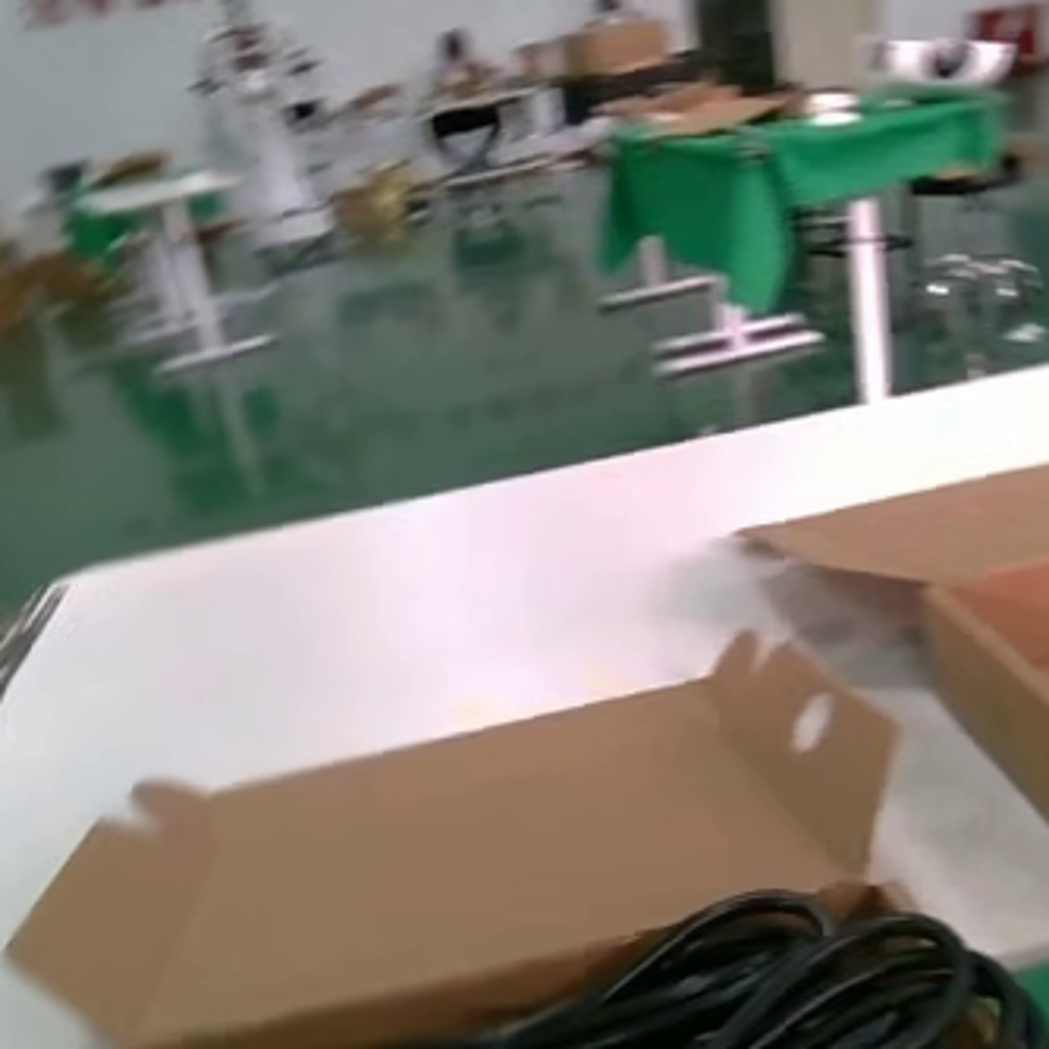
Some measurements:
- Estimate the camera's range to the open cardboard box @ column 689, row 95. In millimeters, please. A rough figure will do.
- 3699 millimeters.
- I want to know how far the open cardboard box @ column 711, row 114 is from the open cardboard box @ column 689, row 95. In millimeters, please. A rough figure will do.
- 579 millimeters.
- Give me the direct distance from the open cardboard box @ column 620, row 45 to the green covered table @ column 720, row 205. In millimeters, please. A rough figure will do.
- 1950 millimeters.
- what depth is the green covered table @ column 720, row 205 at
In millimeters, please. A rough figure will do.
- 2869 millimeters.
